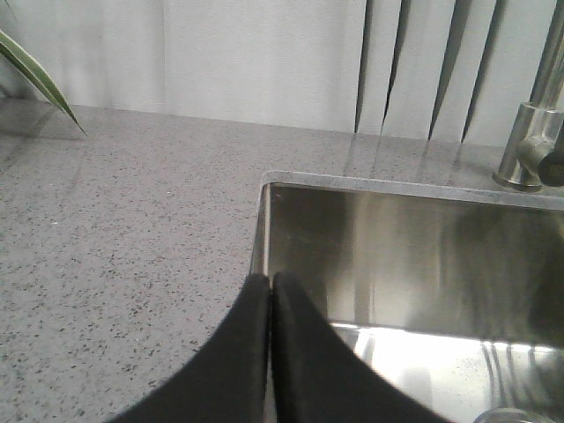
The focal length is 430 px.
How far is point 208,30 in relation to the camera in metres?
0.568

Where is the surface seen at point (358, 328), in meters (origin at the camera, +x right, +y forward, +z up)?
(0.108, 0.541, -0.170)

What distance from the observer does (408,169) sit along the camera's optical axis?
0.512 m

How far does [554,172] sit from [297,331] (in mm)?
439

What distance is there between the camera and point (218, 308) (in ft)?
0.855

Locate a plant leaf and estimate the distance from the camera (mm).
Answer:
(35, 74), 431 mm

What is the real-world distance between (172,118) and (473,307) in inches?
17.98

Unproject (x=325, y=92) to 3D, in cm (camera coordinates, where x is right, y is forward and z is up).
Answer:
(7.5, 59.6, 13.6)

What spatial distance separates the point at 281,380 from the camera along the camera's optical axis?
8.7 centimetres

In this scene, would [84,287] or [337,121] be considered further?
[337,121]

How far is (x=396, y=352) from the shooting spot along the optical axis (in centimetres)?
50.7

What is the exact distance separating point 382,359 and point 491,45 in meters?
0.412

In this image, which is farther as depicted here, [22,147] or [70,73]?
[70,73]

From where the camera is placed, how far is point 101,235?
0.320 m

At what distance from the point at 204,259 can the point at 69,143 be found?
27.2 centimetres

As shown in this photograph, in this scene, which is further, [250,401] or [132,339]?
[132,339]

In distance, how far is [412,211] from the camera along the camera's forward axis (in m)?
0.475

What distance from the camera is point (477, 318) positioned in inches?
20.96
